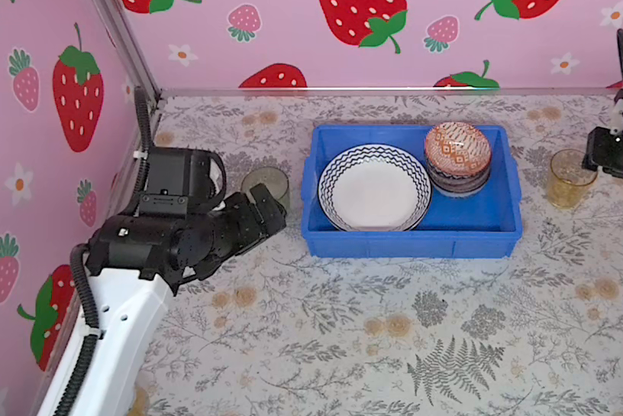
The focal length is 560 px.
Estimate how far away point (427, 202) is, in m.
1.004
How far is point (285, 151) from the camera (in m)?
1.139
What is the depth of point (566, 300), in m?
0.935
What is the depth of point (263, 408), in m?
0.830
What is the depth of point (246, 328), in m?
0.905
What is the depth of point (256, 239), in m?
0.675
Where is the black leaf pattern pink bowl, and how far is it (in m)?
(462, 192), 0.994 m
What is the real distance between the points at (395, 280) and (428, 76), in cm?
48.8
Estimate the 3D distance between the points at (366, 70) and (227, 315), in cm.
59.0
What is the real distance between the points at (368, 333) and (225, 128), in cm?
53.9
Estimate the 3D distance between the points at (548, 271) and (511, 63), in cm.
47.7
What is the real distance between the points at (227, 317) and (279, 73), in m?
0.556
